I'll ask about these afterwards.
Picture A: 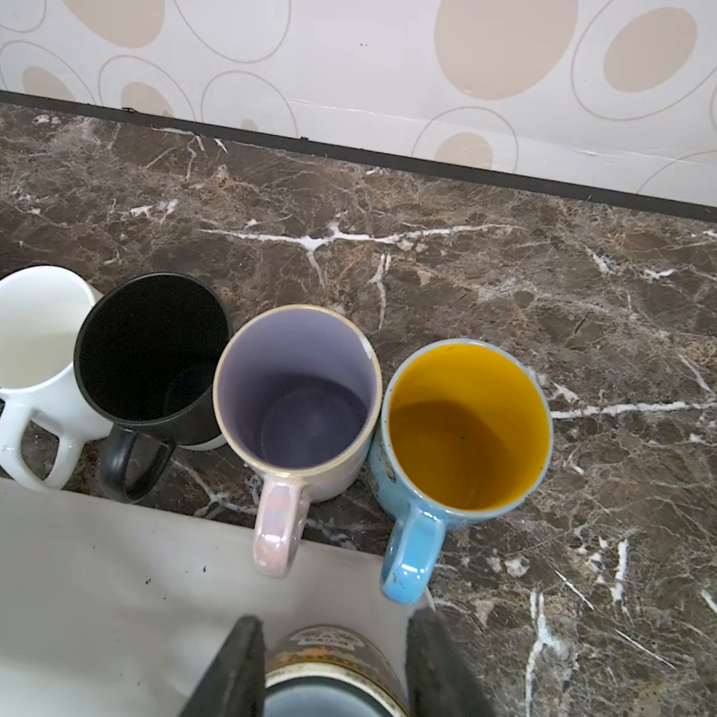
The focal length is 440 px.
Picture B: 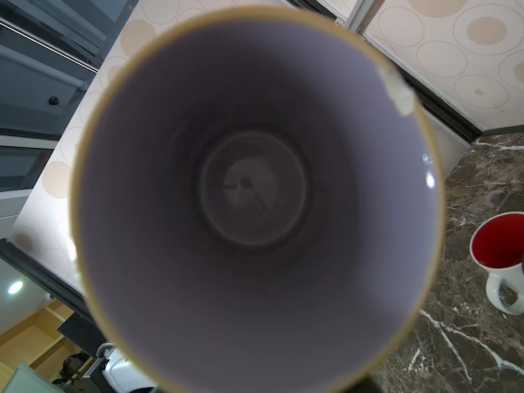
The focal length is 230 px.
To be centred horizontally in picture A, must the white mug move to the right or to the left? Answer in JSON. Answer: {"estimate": "right"}
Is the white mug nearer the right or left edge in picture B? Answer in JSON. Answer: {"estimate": "right"}
